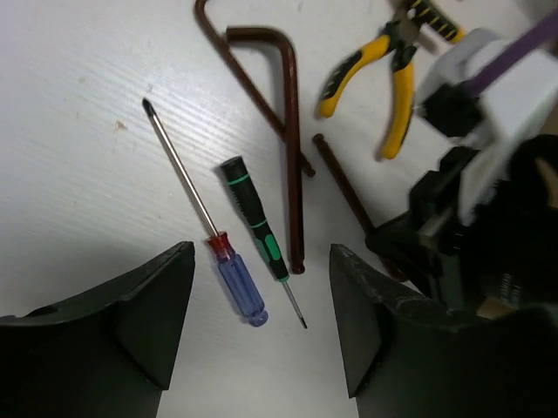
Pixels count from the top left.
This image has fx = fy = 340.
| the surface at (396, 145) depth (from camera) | 10.8 inches. |
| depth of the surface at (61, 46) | 7.6 inches. |
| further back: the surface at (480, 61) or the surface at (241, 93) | The surface at (241, 93). |
